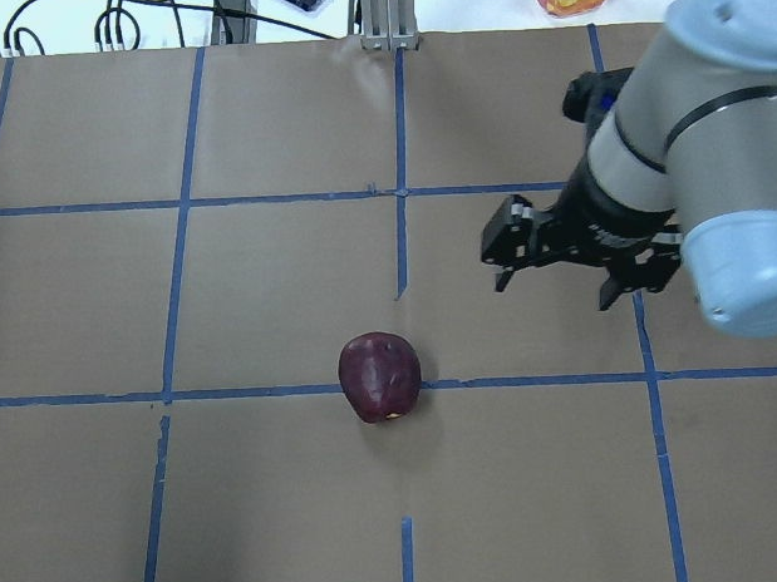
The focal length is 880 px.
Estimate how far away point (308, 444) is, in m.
0.867
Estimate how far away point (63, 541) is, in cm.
83.5
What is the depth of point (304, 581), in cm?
80.5
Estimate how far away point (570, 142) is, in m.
0.995
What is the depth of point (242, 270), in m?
0.951
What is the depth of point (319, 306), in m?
0.934
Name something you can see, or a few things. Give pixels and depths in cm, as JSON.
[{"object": "dark red apple", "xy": [379, 373], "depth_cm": 81.6}, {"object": "aluminium frame post", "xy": [388, 18], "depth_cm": 102.3}]
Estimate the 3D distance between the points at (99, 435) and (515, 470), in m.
0.415
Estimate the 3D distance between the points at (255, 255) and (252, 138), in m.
0.167
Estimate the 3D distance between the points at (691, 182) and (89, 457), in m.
0.637
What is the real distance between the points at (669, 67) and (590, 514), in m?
0.454
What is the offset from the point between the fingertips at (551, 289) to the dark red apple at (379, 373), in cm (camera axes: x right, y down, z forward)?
-14.6, 6.9, 7.4
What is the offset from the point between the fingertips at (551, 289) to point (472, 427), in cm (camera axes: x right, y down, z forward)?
-5.5, 12.1, 12.0
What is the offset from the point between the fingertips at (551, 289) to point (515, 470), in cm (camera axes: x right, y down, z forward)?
-1.7, 16.2, 9.5
